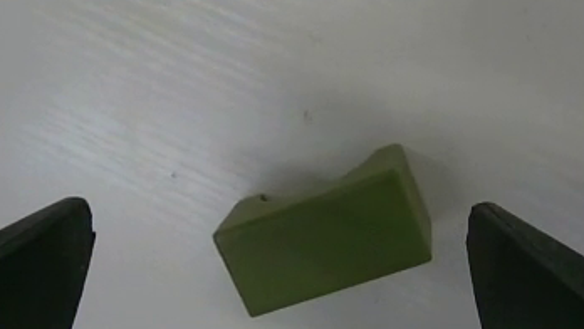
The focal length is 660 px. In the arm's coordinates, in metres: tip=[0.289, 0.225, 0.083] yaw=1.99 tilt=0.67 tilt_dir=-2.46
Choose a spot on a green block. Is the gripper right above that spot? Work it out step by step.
Green block: at (299, 249)
Where the gripper would land: (327, 144)
Error right in the picture ≈ -0.002 m
Error up in the picture ≈ -0.025 m
Picture right, in the arm's axes = (cos(yaw), sin(yaw)) = (cos(1.99), sin(1.99)) = (-0.407, 0.913)
Picture up, in the arm's axes = (-sin(yaw), cos(yaw)) = (-0.913, -0.407)
Move = error right × picture right + error up × picture up = -0.002 × (-0.407, 0.913) + (-0.025) × (-0.913, -0.407) = (0.024, 0.008) m
New position = tip + move = (0.289, 0.225) + (0.024, 0.008) = (0.313, 0.233) m
Length of the move = √(0.024² + 0.008²) = 0.025 m
Lined up (within 0.02 m)? 0.025 ≥ 0.02, so no
